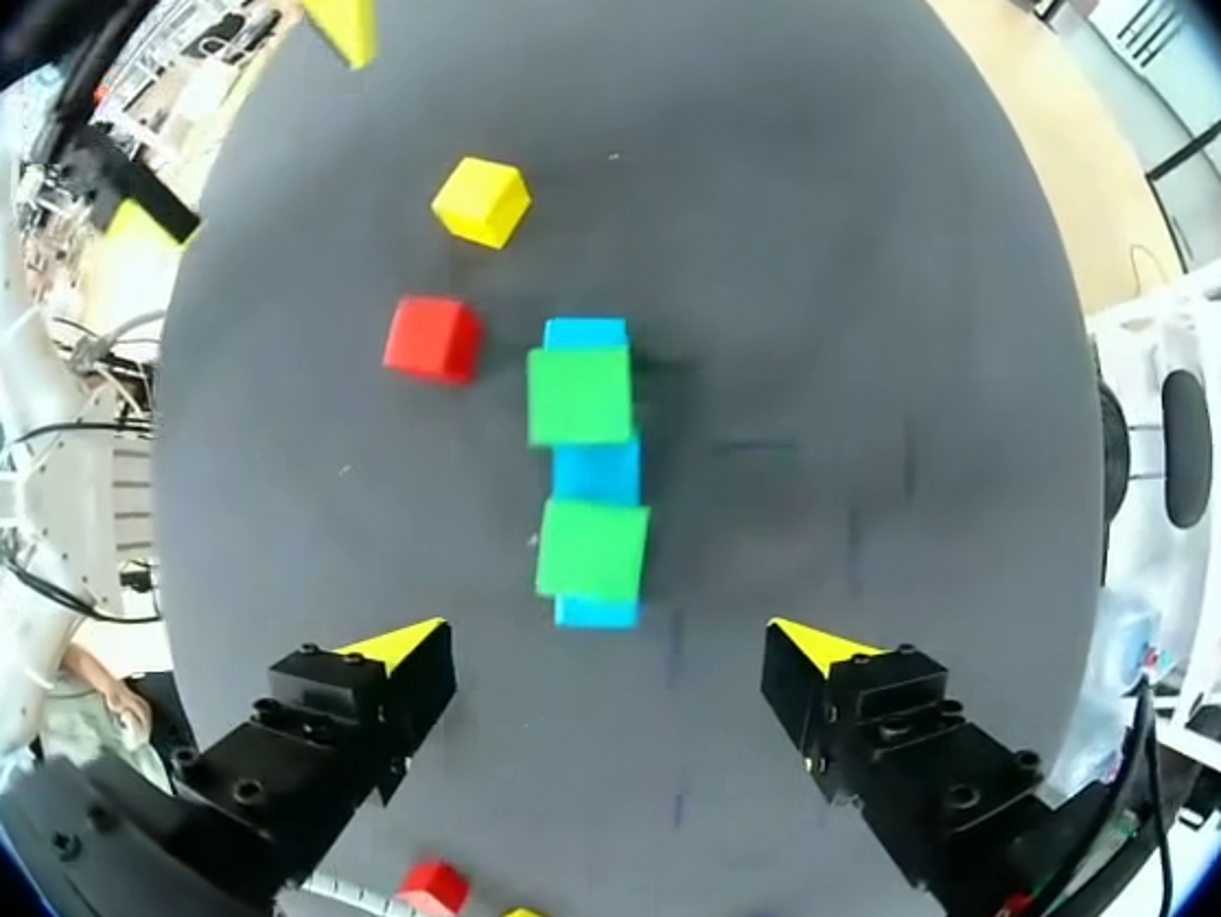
Any idea how far the red cube at <432, 342> is from the end yellow cube at <482, 204>? Tell me briefly.
It's about 6.6cm.
Hey, how wide's the green cube at <589, 543>? Tell me briefly.
I'd put it at 3.1cm.
Give me the range from the camera to the red cube at <432, 342>. Tell me briefly.
I'd say 17.0cm.
Where along the depth axis is the green cube at <589, 543>, counting from the camera? Tell me briefly.
Close to 13.6cm.
Tell me the distance from the viewpoint to the end yellow cube at <482, 204>. Tell me briefly.
About 17.1cm.
